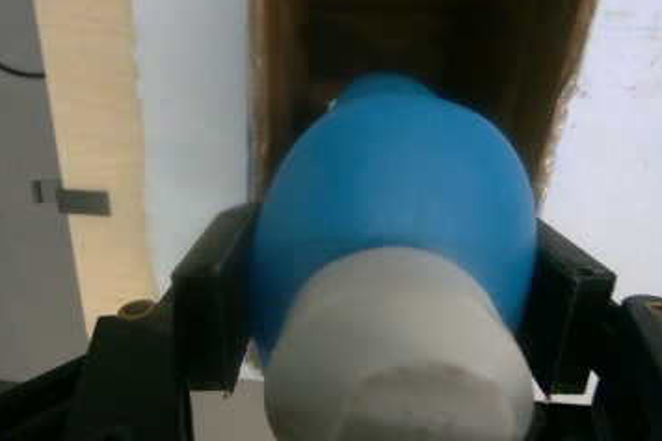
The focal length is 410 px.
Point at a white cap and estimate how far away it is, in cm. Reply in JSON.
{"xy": [398, 365], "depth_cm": 5.0}
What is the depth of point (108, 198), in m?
0.335
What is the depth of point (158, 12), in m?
0.277
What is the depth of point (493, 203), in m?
0.081
